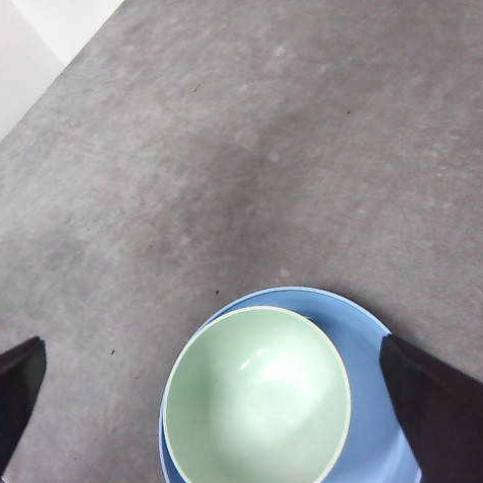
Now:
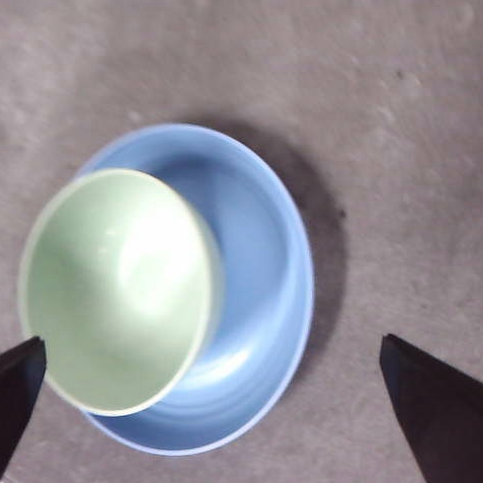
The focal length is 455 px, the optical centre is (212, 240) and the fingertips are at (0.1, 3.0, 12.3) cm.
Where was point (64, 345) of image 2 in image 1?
[189, 447]
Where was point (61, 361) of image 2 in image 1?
[187, 459]
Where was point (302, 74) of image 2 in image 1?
[435, 290]
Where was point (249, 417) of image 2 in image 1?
out of view
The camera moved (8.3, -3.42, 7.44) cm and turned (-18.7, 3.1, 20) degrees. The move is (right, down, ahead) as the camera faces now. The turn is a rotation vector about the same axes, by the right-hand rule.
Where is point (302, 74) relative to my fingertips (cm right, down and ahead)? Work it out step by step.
In image 1: (435, 290)
Lens distortion: small
With the camera's turn undone = (435, 290) rotated by (18.7, -3.1, -20) degrees = (392, 65)
Shift in x = 392 - 302 = 90 px
Pixels from centre = 392 - 212 = 180 px
Depth = (focal length * move right - pixels from centre * move ahead) / shift = (455 * 8.3 - 180 * 7.44) / 90 = (3776.5 - 1339.2) / 90 = 2437.3 / 90 = 27.1 cm
Right of the camera = (x - centre x) * depth / focal length = (302 - 212) * 27.1 / 455 = 5.4 cm
Down from the camera = (y - centre y) * depth / focal length = (74 - 240) * 27.1 / 455 = -9.9 cm
Offset = (right, down, depth) - fingertips = (5.4, -9.9, 27.1) - (0.1, 3.0, 12.3) = (5.3, -12.9, 14.8) cm
Between the fingers? no
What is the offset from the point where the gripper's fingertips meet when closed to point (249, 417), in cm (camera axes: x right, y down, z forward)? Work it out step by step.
In image 1: out of view, so can't triangulate
Estimated depth: about 25.3 cm
Right of the camera = (x - centre x) * depth / focal length = (249 - 212) * 25.3 / 455 = 2.1 cm
Down from the camera = (y - centre y) * depth / focal length = (417 - 240) * 25.3 / 455 = 9.8 cm
Offset = (right, down, depth) - fingertips = (2.1, 9.8, 25.3) - (0.1, 3.0, 12.3) = (2.0, 6.8, 13.0) cm
Between the fingers? no
